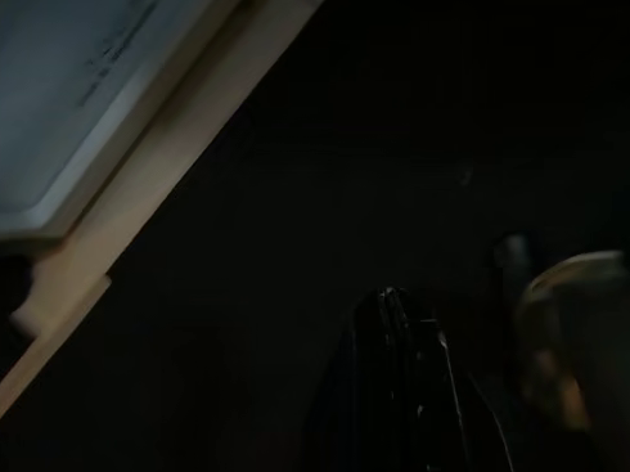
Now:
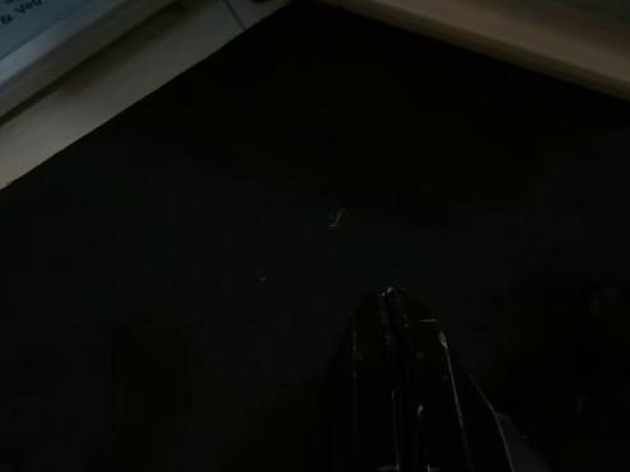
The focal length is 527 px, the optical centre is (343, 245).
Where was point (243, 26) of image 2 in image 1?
[316, 3]
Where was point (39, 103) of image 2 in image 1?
[142, 144]
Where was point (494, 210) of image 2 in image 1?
[627, 118]
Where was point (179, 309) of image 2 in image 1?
[336, 306]
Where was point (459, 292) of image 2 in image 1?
[612, 213]
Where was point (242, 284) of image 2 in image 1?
[391, 266]
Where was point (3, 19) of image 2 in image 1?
[101, 73]
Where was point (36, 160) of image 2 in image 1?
[157, 200]
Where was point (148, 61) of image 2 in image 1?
[232, 69]
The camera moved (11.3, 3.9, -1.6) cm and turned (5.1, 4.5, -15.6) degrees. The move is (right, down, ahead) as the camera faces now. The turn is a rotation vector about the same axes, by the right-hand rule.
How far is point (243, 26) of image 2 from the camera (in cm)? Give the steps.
Same point in image 1: (316, 3)
Lens distortion: small
With the camera's turn undone = (316, 3) rotated by (-5.1, -4.5, 15.6) degrees = (334, 53)
Shift in x = 334 - 243 = 91 px
Pixels from centre = 334 - 343 = -9 px
Depth = (focal length * move right - pixels from centre * move ahead) / shift = (527 * 11.3 - (-9) * (-1.6)) / 91 = (5955.1 - 14.4) / 91 = 5940.7 / 91 = 65.3 cm
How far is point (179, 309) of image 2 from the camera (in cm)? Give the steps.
Same point in image 1: (336, 306)
Lens distortion: small
With the camera's turn undone = (336, 306) rotated by (-5.1, -4.5, 15.6) degrees = (272, 344)
Shift in x = 272 - 179 = 93 px
Pixels from centre = 272 - 343 = -71 px
Depth = (focal length * move right - pixels from centre * move ahead) / shift = (527 * 11.3 - (-71) * (-1.6)) / 93 = (5955.1 - 113.6) / 93 = 5841.5 / 93 = 62.8 cm
